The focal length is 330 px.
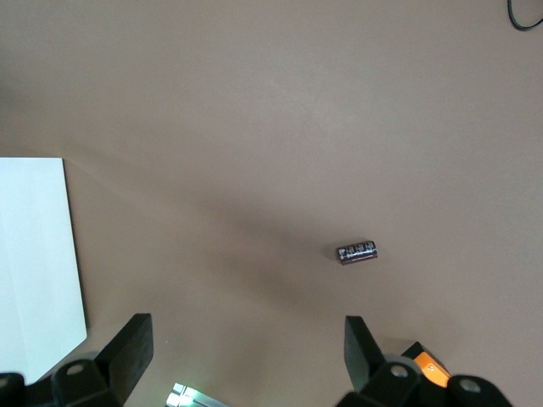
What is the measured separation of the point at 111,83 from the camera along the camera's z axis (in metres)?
0.562

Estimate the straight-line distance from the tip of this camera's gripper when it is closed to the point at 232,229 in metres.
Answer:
0.426

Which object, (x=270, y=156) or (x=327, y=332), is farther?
(x=327, y=332)

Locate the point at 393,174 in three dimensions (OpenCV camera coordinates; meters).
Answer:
(0.199, -0.051, 0.545)

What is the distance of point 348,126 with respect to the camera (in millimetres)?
540

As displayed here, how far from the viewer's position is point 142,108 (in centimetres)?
56.5

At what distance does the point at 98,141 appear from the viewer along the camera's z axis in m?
0.581

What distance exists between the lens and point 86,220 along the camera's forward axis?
607 mm

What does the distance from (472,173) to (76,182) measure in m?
0.689

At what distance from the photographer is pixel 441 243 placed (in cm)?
55.6

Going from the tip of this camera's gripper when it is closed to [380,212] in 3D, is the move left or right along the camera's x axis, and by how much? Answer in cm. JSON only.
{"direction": "right", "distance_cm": 19.2}

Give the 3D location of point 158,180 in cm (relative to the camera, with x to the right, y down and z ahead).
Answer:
(-20.5, -4.4, 58.3)

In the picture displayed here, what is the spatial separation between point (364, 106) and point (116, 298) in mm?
571

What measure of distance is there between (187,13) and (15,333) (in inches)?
22.00

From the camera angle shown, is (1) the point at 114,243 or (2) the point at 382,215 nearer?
(2) the point at 382,215

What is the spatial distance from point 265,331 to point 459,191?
419 millimetres

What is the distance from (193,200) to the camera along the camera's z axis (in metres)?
0.583

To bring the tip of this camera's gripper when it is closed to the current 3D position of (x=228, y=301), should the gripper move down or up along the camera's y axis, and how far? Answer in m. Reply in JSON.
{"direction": "down", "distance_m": 0.119}

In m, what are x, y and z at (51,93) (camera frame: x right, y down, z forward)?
(-0.393, -0.197, 0.575)

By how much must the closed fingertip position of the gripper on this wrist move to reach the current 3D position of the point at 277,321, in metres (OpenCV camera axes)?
(0.017, 0.156, 0.442)

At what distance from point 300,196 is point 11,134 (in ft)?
1.764

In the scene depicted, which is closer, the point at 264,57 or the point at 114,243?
the point at 264,57

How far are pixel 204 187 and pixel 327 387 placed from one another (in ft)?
1.446

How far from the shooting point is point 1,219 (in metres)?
0.460

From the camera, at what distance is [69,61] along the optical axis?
56.3 centimetres
